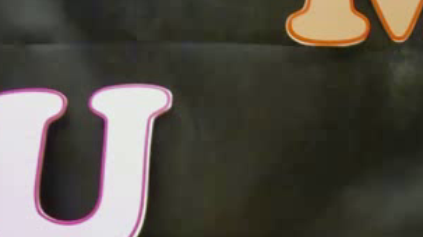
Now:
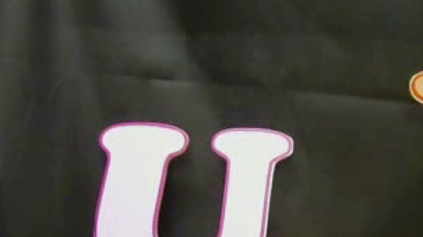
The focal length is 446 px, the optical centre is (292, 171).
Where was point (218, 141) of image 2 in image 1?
[96, 101]
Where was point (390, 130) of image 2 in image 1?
[271, 76]
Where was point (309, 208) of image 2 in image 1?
[192, 163]
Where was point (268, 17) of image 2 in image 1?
out of view
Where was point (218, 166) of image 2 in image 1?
[97, 126]
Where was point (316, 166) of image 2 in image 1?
[197, 119]
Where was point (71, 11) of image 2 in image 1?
out of view
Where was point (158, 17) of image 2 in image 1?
out of view
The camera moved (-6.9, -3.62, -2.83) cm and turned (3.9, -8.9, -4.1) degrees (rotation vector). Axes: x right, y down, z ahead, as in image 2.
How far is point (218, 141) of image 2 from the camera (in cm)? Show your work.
Match in image 1: (96, 101)
Lens distortion: too large to triangulate
Depth ~ 64.9 cm
